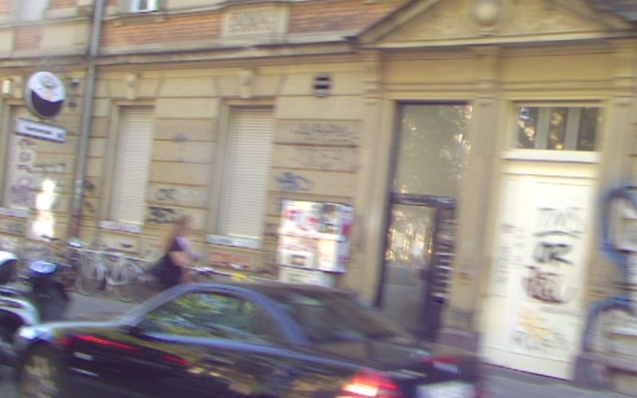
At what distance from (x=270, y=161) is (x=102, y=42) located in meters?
5.29

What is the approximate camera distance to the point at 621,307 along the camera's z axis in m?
9.83

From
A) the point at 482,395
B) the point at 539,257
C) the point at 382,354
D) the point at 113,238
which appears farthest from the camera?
the point at 113,238

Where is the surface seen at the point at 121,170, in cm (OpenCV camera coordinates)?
(-397, -53, 1705)

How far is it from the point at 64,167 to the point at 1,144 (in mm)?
2696

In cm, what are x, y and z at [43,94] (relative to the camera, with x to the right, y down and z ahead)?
(-538, -193, 1684)

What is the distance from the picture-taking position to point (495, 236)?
11.3 meters

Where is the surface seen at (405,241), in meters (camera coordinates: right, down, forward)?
(1.35, 0.63, 12.41)

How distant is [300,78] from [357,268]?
334cm

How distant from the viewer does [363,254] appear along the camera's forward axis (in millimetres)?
12523

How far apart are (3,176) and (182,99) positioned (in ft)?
19.8

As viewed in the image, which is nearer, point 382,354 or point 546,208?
point 382,354

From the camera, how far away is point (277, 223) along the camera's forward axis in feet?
45.0

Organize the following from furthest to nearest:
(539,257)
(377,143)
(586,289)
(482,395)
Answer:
(377,143), (539,257), (586,289), (482,395)

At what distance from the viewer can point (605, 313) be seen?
32.6 feet

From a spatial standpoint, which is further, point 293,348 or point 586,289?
point 586,289

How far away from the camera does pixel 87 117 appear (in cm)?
1719

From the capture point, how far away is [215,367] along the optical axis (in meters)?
5.15

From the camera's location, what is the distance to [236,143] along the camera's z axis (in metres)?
15.0

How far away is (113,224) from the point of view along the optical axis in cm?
1667

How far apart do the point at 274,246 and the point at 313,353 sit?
29.0 ft

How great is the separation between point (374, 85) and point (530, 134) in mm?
2491

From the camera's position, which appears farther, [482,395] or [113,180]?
[113,180]
